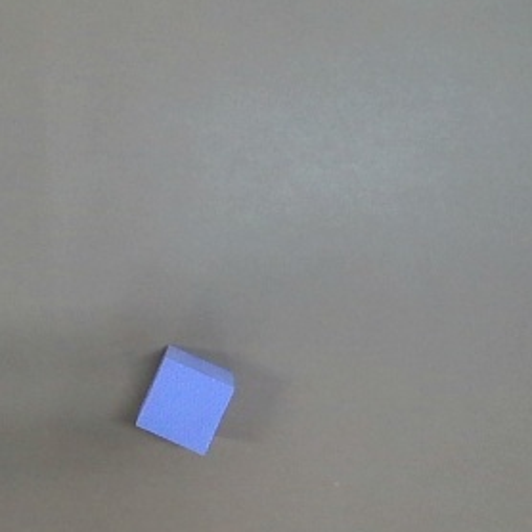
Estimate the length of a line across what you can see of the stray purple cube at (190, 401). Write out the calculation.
True size ≈ 6.4 cm
Opposite edges: (149, 383), (224, 417)
Apparent size = √((224 - 149)² + (417 - 383)²) = 82 px
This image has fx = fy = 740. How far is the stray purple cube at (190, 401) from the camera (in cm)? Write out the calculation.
Depth = focal length · true size / apparent size = 740 · 6.4 / 82 = 57.8 cm
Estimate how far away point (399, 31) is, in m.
0.601
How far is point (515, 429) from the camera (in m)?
0.640
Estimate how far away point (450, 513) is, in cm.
65.0
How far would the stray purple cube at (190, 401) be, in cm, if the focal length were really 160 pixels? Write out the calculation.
Depth = focal length · true size / apparent size = 160 · 6.4 / 82 = 12.5 cm
